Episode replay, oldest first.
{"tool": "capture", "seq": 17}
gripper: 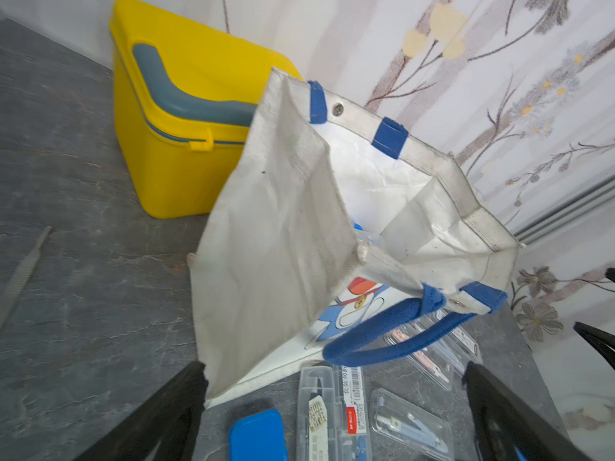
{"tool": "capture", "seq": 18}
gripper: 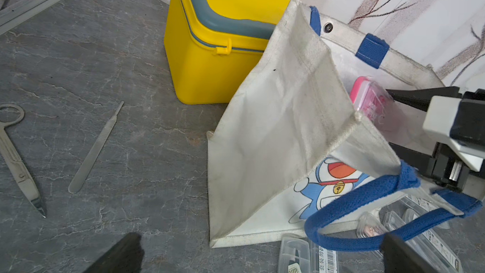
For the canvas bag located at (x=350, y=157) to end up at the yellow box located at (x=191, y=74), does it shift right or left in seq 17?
Left.
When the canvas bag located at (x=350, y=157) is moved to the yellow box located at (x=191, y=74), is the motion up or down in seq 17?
Up.
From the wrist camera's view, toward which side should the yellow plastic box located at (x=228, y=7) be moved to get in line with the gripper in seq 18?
Right.
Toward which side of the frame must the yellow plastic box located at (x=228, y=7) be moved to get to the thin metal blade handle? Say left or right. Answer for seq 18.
Left.
